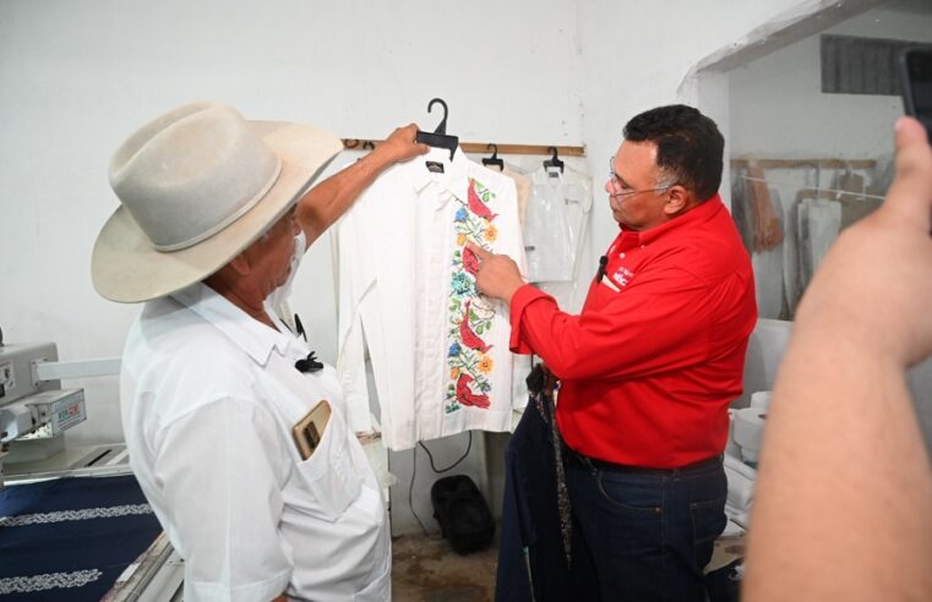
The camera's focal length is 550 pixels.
The span of the white hanging garment near (428, 299) along its longest direction is 66.4 cm.
The span of the shirt cuff near (518, 315) along its longest direction is 13.5 cm.
The span of the wide-brim white cowboy hat along its longest direction is 33.4 cm.
The image puts the white hanging garment near (428, 299) at a depth of 126.7 cm.
Comparing the wide-brim white cowboy hat and the white face mask, the more distant object is the white face mask.
As the crow flies, the wide-brim white cowboy hat near (199, 196) to the white hanging garment near (428, 299) is 64.9 cm.
The Euclidean distance from the white face mask near (287, 285) to the shirt cuff near (518, 315) measures 42.2 cm.
The camera is separated from the shirt cuff near (518, 315) by 104.9 cm.
